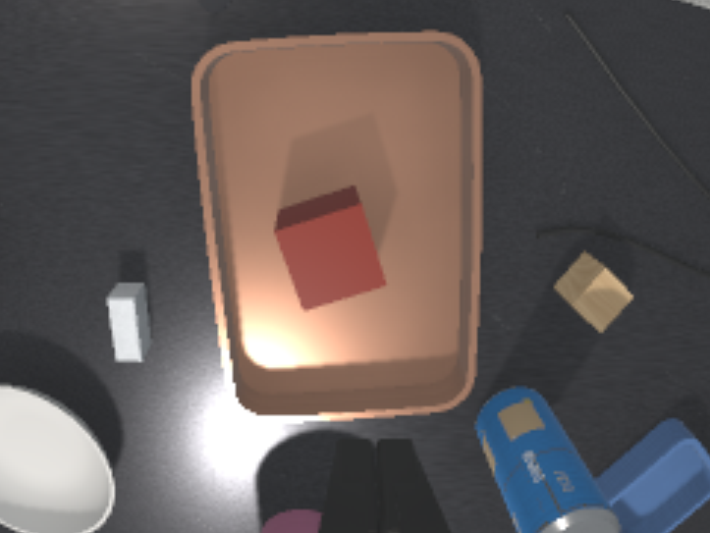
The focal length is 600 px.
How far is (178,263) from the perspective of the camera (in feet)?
1.160

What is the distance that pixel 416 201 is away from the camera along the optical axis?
34.9cm

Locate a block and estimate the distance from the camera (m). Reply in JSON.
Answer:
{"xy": [128, 322], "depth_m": 0.336}

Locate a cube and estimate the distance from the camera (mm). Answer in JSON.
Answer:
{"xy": [328, 248], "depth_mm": 306}

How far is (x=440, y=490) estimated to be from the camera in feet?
1.399

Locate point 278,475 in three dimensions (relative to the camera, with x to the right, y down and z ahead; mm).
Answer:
(-54, 150, 411)

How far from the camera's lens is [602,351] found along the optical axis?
0.397m

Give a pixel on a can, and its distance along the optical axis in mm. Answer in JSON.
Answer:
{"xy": [546, 484], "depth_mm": 303}

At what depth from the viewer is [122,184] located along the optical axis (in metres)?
0.334

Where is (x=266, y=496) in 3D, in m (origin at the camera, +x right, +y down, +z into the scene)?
(-0.063, 0.169, 0.417)

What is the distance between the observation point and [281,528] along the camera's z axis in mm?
402

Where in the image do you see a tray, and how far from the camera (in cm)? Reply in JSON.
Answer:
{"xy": [413, 204], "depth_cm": 34.9}

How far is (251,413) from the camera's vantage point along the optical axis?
35.7 cm

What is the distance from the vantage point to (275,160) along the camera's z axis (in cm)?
33.4
